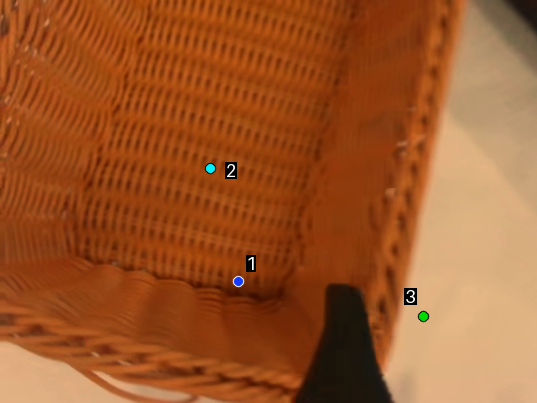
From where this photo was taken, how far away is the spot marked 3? Around 33.8cm
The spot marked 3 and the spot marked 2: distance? Around 16.8cm
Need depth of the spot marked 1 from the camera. Around 30.4cm
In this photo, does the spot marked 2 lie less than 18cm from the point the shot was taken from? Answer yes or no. No
